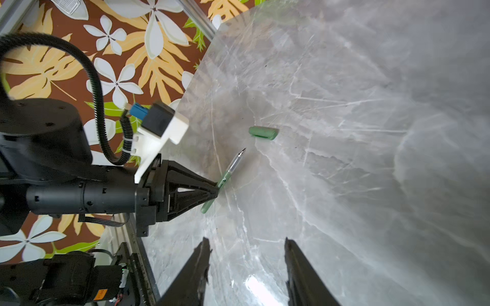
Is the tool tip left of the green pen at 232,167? No.
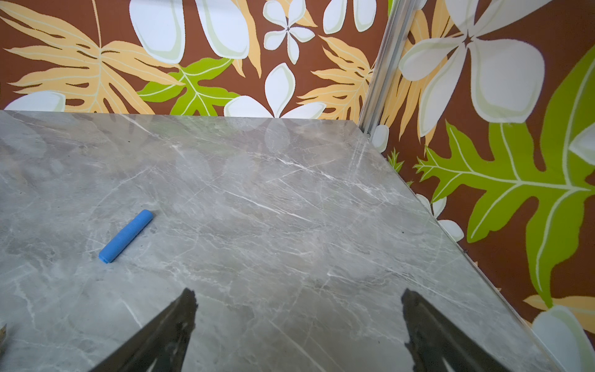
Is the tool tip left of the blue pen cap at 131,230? No.
